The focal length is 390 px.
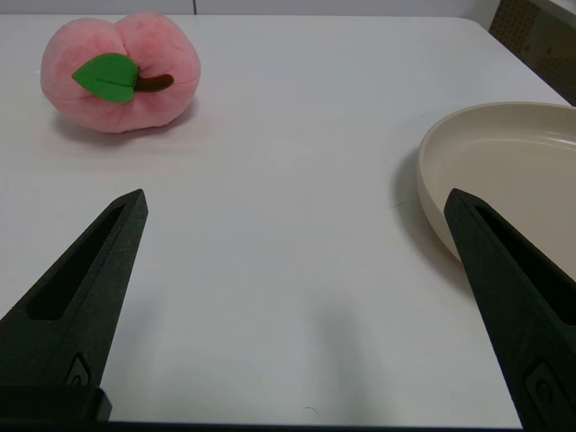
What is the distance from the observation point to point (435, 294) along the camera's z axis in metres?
0.23

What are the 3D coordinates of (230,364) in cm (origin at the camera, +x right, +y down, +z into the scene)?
(-2.9, 7.4, 19.2)

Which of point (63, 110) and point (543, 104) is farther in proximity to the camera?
point (543, 104)

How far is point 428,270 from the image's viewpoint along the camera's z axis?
0.796 feet

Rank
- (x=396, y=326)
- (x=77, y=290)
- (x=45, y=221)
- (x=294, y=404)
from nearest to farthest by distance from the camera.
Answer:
(x=77, y=290)
(x=294, y=404)
(x=396, y=326)
(x=45, y=221)

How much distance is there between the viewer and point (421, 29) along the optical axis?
548 mm

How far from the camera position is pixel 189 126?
34.6 cm

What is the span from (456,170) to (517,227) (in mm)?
63

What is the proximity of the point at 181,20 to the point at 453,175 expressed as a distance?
44.0cm

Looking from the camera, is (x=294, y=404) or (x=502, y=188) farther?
(x=502, y=188)

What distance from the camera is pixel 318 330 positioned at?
0.686 feet

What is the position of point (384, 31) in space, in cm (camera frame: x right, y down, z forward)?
(13.0, -25.0, 53.6)

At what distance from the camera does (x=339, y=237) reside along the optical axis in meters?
0.26

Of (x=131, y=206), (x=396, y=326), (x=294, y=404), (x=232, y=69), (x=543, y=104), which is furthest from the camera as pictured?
(x=232, y=69)

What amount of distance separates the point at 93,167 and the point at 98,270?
251mm

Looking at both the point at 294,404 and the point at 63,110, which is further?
the point at 63,110

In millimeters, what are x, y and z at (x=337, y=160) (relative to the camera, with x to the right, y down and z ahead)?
(39, -45, 319)

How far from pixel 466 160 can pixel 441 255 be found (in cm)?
10.8

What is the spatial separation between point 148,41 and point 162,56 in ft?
0.05

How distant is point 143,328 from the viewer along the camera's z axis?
0.666 feet

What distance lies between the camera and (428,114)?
1.239 feet

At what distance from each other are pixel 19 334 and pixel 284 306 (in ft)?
0.53

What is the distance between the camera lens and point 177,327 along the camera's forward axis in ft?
0.67
